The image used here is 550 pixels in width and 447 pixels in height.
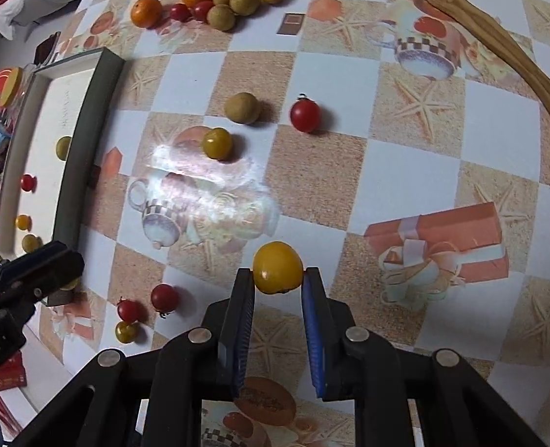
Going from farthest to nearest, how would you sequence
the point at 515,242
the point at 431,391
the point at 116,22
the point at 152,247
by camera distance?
the point at 116,22
the point at 152,247
the point at 515,242
the point at 431,391

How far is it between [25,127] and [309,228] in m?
0.45

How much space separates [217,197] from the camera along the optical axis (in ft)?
0.73

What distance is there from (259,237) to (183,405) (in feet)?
0.53

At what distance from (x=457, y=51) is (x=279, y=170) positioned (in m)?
0.17

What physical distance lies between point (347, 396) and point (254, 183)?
16.8 cm

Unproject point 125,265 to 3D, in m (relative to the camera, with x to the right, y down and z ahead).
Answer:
(-0.138, 0.041, 0.252)

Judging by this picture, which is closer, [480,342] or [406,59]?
[480,342]

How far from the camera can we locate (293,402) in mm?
195

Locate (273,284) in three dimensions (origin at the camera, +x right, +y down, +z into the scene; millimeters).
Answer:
(-1, 24, 117)

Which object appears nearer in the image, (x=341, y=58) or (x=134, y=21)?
(x=341, y=58)

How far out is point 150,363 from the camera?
7.0cm

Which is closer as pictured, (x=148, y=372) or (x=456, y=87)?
(x=148, y=372)

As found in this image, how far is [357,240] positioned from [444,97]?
11.9 centimetres

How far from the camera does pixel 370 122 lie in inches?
7.47

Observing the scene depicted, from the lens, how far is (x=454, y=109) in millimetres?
170

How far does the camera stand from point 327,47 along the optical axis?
20.1cm

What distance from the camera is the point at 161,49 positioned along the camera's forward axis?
25.8cm

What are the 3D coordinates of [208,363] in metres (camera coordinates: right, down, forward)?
(-0.017, 0.037, 0.072)

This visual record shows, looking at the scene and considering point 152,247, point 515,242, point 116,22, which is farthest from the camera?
point 116,22

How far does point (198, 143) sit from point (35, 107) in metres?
0.34

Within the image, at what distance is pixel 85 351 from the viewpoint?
10.41 inches

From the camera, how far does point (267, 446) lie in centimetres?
19.3
